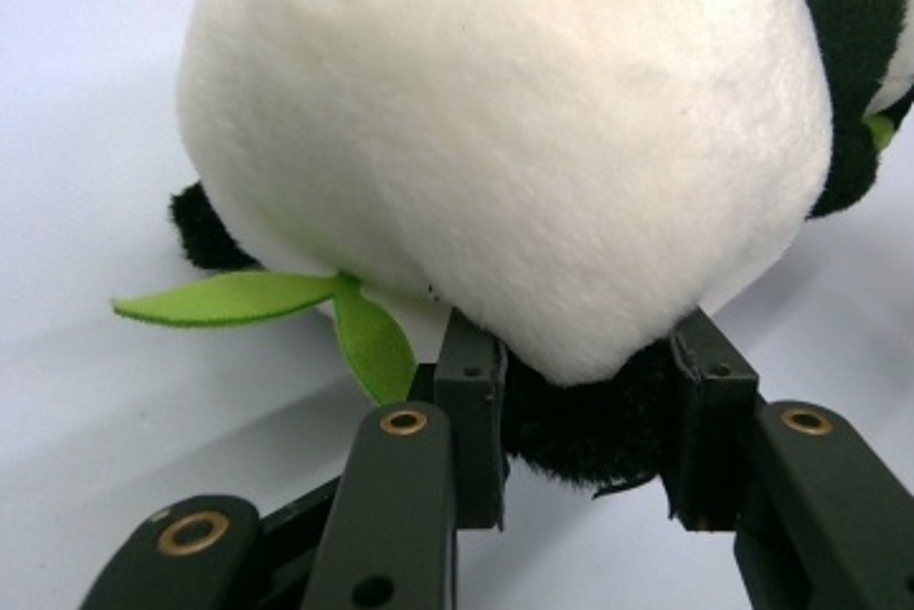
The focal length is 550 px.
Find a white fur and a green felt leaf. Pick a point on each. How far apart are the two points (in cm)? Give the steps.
White fur: pixel (552, 158), depth: about 7.6 cm
Green felt leaf: pixel (371, 336), depth: about 10.7 cm
Difference in the image plane: about 4.2 cm
Depth difference = 10.7 - 7.6 = 3.1 cm
Distance = sqrt(difference in the image plane^2 + depth difference^2) = sqrt(4.2^2 + 3.1^2) = 5.2 cm
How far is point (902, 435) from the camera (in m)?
0.216
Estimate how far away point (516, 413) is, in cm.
8.9
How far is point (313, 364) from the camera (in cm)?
14.6
